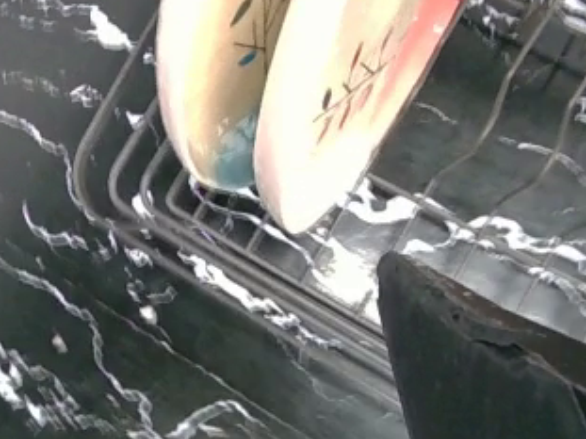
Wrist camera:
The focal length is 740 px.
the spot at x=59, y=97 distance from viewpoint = 38.4 centimeters
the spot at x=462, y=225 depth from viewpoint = 37.5 centimeters
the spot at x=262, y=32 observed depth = 26.5 centimeters
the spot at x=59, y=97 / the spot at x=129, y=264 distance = 10.0 centimeters
